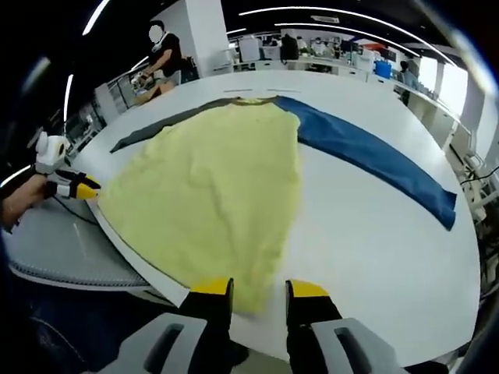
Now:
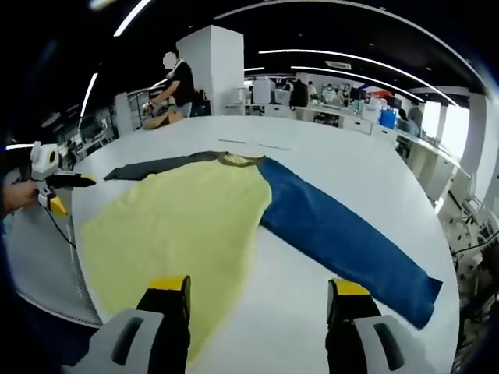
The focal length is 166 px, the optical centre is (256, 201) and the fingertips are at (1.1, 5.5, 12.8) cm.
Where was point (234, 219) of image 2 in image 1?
[271, 139]
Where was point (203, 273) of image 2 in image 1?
[257, 188]
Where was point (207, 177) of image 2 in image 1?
[227, 117]
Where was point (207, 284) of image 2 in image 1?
[265, 196]
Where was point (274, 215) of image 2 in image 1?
[306, 133]
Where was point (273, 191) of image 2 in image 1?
[298, 117]
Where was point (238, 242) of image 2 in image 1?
[283, 158]
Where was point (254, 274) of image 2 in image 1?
[307, 178]
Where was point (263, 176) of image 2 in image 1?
[283, 109]
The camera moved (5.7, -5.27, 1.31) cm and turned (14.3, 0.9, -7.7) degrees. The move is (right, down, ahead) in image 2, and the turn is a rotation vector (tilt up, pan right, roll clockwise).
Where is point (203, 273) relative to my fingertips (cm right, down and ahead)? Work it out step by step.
In image 1: (257, 188)
Lens distortion: too large to triangulate
Estimated depth ≈ 16.5 cm
Right of the camera ≈ -5.8 cm
Down from the camera ≈ 8.0 cm
From the fingertips = (right, down, depth) - fingertips = (-5.8, 8.0, 16.5) - (1.1, 5.5, 12.8) = (-6.9, 2.5, 3.7) cm
Between the fingers? no
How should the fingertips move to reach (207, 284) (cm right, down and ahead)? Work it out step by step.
In image 1: (265, 196)
Lens distortion: too large to triangulate
Estimated depth ≈ 15.6 cm
Right of the camera ≈ -5.1 cm
Down from the camera ≈ 8.8 cm
From the fingertips = (right, down, depth) - fingertips = (-5.1, 8.8, 15.6) - (1.1, 5.5, 12.8) = (-6.2, 3.3, 2.8) cm
Between the fingers? no
